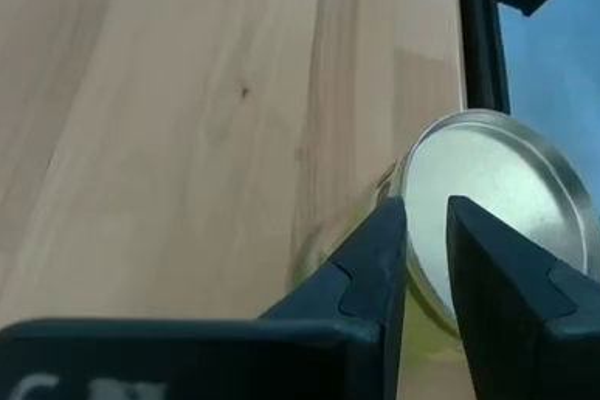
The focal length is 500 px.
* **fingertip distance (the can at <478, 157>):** 4.5 centimeters.
